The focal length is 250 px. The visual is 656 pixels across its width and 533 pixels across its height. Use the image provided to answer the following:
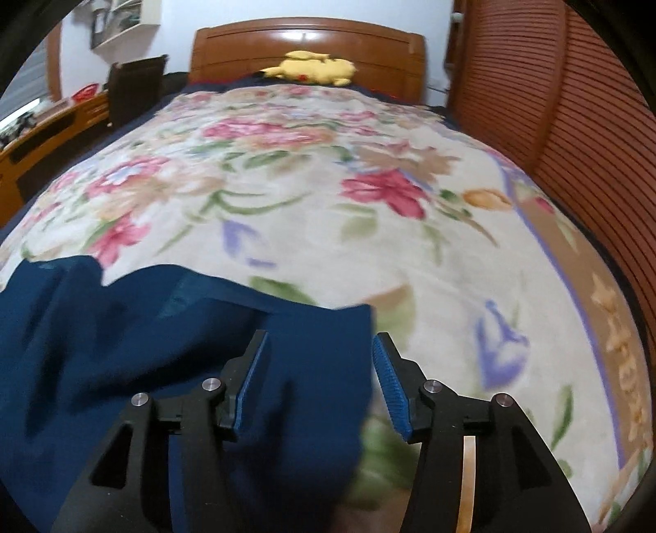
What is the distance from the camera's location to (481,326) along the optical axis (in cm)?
19.3

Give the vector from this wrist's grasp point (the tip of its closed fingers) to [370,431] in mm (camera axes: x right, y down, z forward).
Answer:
(30, 63, 4)

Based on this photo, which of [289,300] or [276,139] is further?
[276,139]

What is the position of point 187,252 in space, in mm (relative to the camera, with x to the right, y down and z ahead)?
(-140, -20, 238)

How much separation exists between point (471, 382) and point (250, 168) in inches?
15.95

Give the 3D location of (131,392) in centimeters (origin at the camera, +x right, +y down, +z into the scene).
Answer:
(-12.7, 8.1, 12.0)

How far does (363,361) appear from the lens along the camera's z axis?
0.522 ft

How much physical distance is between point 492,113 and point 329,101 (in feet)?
2.264

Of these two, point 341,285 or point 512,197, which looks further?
point 512,197

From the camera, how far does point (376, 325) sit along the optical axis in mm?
189

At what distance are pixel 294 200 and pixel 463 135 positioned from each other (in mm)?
541

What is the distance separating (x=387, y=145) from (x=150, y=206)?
49.2 centimetres

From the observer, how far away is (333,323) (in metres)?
0.180

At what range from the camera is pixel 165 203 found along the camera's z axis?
0.988ft

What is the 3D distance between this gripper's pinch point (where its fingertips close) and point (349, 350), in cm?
4.3

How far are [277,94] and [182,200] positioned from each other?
0.972 meters

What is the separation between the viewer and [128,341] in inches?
5.45

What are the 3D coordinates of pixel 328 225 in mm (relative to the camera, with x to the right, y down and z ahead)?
(9, -51, 278)

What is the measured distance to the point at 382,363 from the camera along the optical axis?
9.8cm

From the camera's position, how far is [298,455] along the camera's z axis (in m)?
0.114

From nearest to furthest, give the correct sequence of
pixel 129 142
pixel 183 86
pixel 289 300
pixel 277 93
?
pixel 289 300, pixel 129 142, pixel 277 93, pixel 183 86

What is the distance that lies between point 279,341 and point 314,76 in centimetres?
130.6

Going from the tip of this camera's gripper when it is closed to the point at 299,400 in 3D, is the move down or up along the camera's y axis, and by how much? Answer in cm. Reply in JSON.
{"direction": "down", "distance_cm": 4.2}

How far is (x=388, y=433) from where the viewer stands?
0.131 m

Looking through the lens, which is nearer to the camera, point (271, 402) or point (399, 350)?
point (271, 402)

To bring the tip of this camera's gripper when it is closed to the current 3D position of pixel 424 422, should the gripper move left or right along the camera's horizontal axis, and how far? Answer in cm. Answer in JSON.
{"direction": "right", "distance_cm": 2.9}

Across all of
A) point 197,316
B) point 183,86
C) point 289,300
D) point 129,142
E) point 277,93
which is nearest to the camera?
point 197,316
